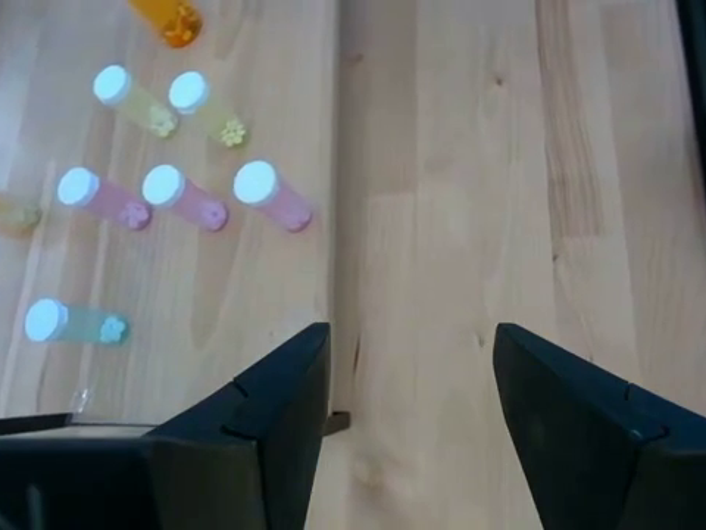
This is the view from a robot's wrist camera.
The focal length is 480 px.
Q1. Reading the objects left to right like words in a sentence, does the pink bottle at pixel (264, 192) come after or before the small bottle at pixel (116, 89)?
A1. after

Q2. Trimming the picture strip by strip from its top, does the small bottle at pixel (116, 89) survive longer than the pink bottle at pixel (264, 192)?
A2. no

